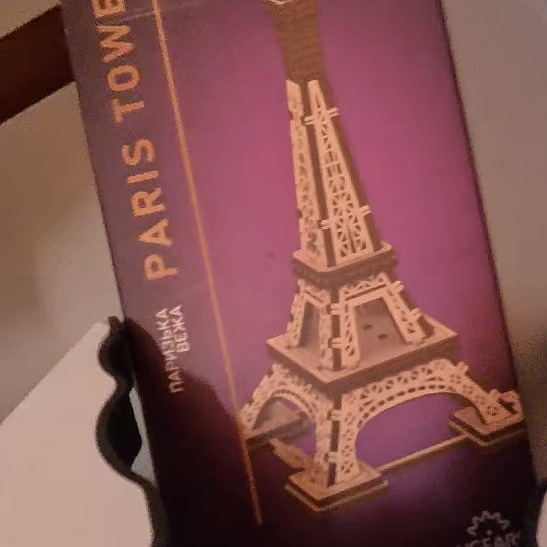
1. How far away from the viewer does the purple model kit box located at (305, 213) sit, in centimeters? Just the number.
13.2
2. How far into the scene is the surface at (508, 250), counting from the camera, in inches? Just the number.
5.5
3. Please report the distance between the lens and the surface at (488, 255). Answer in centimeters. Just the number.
12.3
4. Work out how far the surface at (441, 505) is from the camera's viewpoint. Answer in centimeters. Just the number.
11.2
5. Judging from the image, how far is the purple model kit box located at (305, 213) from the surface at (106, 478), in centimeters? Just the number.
7.6
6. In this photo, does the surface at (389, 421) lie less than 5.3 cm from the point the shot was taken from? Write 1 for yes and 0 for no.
0
